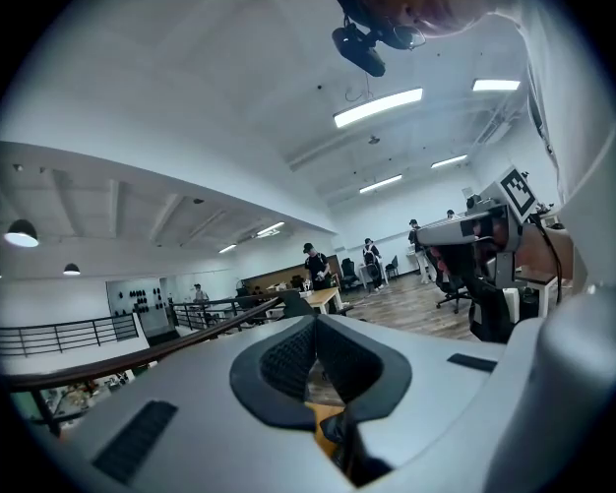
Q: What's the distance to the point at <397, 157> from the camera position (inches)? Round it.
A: About 136 inches.
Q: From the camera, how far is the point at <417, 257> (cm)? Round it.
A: About 334 centimeters.
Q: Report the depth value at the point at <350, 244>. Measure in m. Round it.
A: About 5.20 meters.
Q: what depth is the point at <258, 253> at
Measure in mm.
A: About 6388 millimeters.
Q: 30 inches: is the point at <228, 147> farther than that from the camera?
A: Yes.
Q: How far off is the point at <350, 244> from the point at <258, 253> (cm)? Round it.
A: About 394 centimeters.
